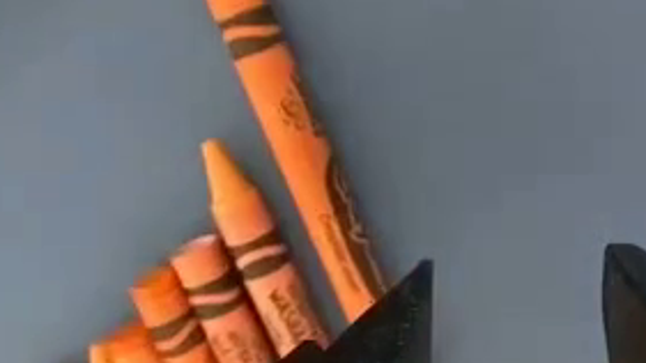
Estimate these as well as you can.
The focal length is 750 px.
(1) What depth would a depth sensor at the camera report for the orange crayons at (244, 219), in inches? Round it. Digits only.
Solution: 5
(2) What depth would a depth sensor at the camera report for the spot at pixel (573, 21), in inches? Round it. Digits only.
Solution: 4
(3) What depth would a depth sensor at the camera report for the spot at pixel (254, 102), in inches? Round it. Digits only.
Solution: 5
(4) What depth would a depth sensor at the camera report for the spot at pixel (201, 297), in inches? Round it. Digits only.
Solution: 5
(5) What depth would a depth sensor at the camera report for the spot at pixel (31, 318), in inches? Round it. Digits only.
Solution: 6
